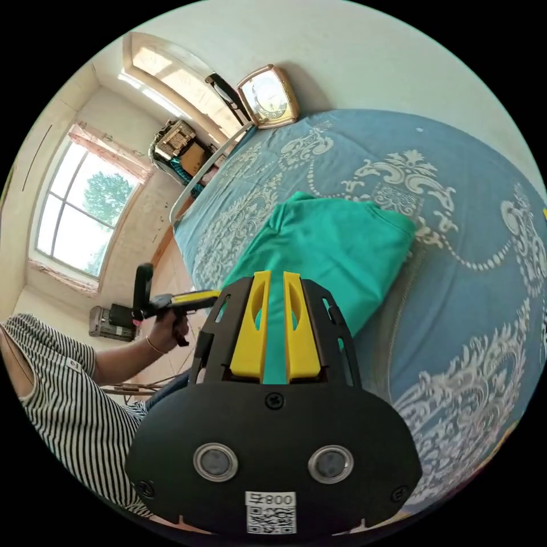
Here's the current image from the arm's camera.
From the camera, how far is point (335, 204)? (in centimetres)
Roughly 32.0 centimetres.
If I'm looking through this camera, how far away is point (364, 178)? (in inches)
Roughly 13.9 inches.
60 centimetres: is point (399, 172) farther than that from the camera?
No.
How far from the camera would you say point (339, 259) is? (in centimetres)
Roughly 29.4 centimetres.
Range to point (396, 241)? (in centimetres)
Roughly 23.2 centimetres.
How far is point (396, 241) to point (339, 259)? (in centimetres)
Roughly 11.4 centimetres.
